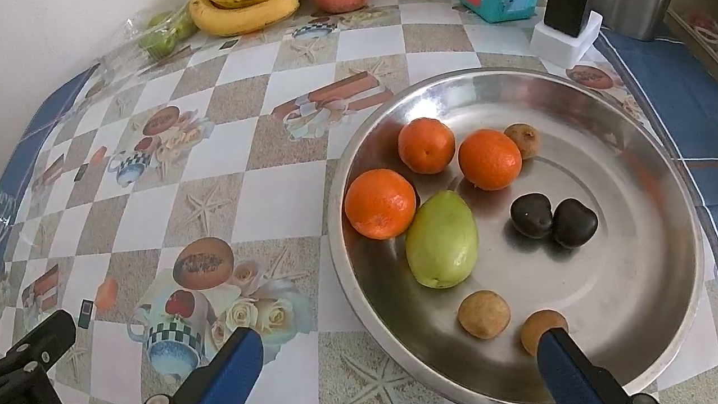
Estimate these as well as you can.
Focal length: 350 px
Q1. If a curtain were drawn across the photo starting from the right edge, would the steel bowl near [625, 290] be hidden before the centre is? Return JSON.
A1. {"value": "yes"}

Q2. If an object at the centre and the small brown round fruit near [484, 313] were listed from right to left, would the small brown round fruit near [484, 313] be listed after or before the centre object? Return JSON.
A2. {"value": "before"}

